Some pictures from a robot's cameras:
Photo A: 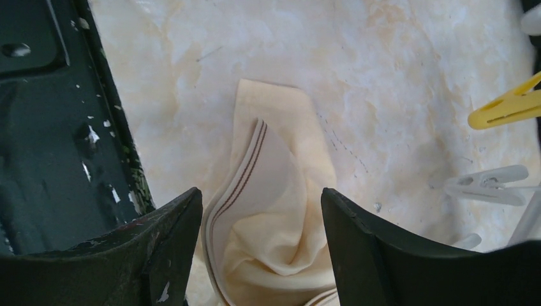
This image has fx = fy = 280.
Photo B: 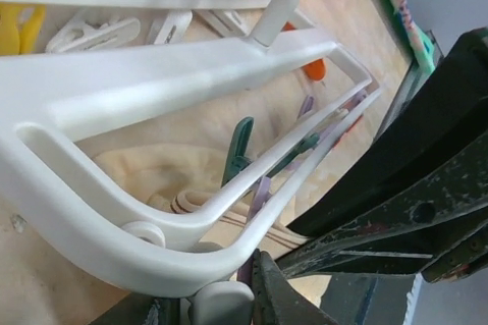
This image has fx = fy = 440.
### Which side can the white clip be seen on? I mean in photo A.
Right.

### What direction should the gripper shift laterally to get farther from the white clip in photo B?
Right.

